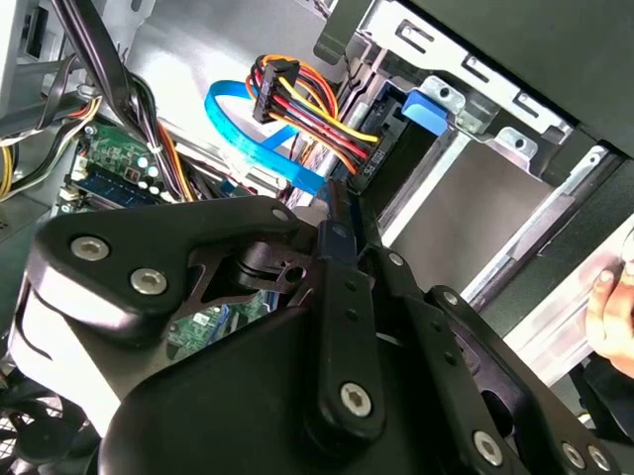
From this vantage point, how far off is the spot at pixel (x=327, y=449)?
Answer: 6.4 cm
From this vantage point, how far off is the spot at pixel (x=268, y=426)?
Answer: 6.4 cm
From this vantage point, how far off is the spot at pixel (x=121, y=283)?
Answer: 6.9 cm
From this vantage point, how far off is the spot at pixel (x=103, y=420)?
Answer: 6.7 cm
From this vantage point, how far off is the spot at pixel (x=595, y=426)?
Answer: 68.7 cm
